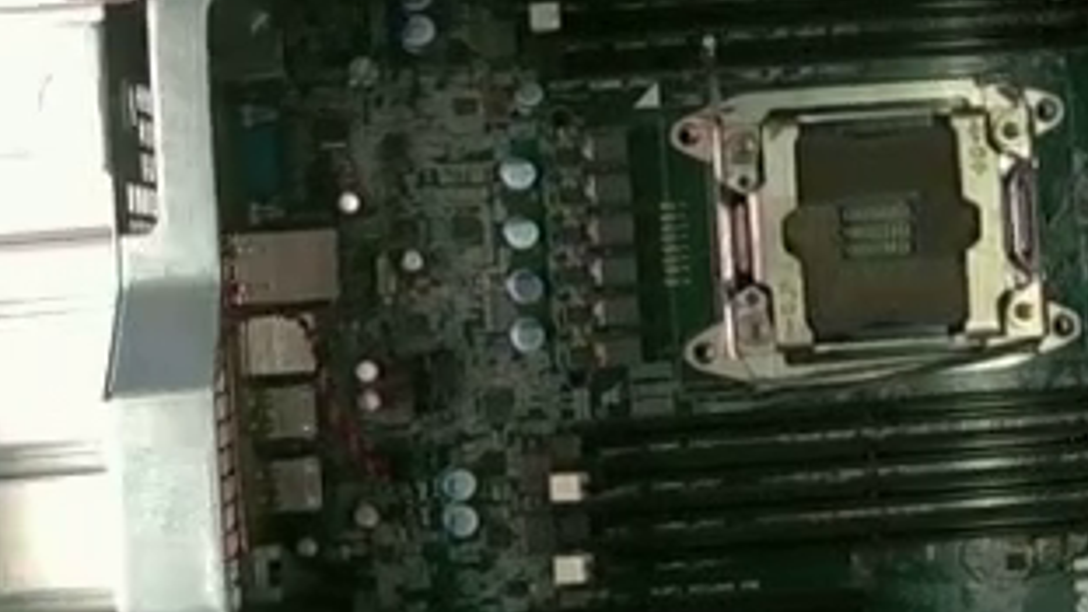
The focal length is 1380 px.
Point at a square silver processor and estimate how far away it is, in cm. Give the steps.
Location: (872, 204)
Endpoints: (717, 244), (1038, 219)
Span in the image = √((1038 − 717)² + (244 − 219)²) = 322 px
Real span ≈ 8.3 cm
Distance from the camera = focal length × real span / span in the image = 1380 × 8.3 / 322 = 35.6 cm
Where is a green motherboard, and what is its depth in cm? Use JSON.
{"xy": [1068, 575], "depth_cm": 35.6}
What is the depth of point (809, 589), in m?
0.354
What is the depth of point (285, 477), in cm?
33.7
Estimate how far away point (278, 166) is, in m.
0.352
